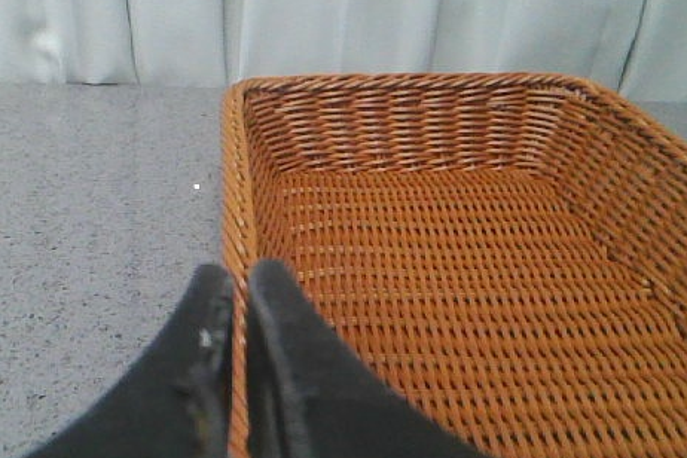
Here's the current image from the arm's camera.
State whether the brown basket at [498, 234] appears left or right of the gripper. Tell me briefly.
Confirmed: right.
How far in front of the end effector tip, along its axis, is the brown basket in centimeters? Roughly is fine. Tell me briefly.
About 26 centimeters, forward only.
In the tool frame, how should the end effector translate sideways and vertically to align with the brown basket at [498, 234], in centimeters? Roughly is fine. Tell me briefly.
Move 15 centimeters right and 12 centimeters down.
